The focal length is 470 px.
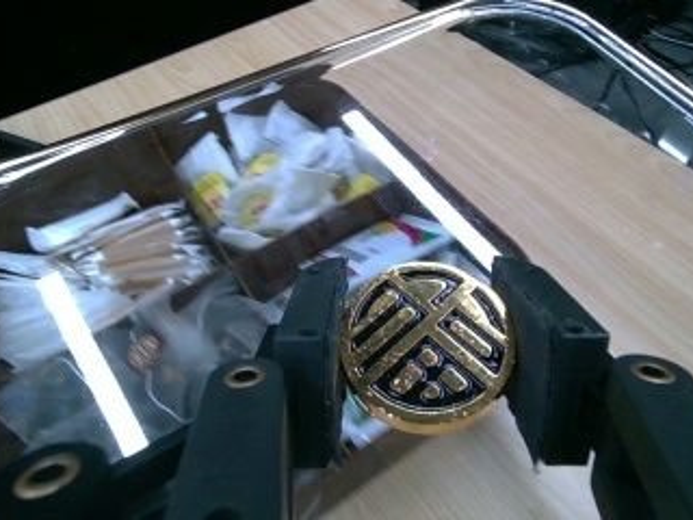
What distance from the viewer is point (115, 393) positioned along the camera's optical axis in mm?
222

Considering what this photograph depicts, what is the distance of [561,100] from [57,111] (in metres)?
0.46

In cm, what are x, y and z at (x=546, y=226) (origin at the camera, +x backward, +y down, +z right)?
(-32.3, -2.4, 14.2)

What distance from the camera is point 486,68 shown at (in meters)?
0.44

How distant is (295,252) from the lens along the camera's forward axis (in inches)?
11.05

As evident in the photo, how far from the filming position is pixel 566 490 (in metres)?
0.23

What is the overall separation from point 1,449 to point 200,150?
0.675 feet

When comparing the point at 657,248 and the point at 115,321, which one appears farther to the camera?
the point at 657,248

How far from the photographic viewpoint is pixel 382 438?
0.660 ft

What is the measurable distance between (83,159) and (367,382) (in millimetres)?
300

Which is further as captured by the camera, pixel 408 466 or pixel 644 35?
pixel 644 35

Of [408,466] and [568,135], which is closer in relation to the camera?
[408,466]

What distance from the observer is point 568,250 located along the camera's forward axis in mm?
309

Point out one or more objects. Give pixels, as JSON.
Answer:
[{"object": "clear lid", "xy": [570, 131]}, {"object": "round gold-and-black knob", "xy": [425, 349]}]

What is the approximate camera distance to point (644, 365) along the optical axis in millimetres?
66

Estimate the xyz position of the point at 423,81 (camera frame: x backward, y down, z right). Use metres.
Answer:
(-0.437, -0.168, 0.073)

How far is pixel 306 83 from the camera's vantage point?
0.35 meters

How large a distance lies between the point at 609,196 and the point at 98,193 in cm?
36.0
